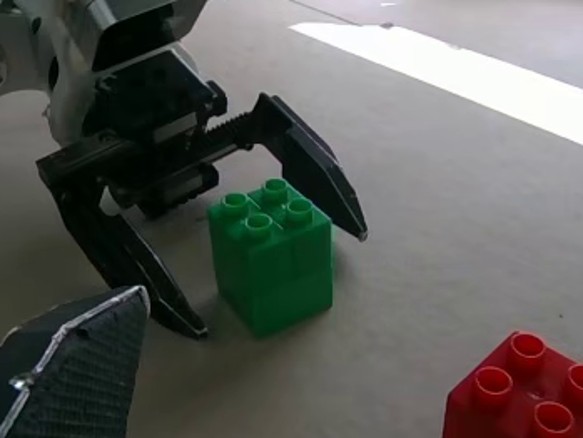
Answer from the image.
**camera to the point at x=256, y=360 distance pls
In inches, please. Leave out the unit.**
8.3

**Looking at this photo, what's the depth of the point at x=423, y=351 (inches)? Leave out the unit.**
8.3

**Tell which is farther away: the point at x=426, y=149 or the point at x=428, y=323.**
point at x=426, y=149

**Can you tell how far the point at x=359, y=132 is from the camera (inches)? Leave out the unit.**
13.1

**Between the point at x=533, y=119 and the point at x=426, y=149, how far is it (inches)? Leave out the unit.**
2.6

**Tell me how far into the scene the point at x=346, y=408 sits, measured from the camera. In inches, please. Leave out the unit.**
7.6

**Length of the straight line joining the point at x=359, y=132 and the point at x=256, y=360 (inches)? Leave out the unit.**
6.1

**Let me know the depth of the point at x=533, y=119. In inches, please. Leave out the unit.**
13.2

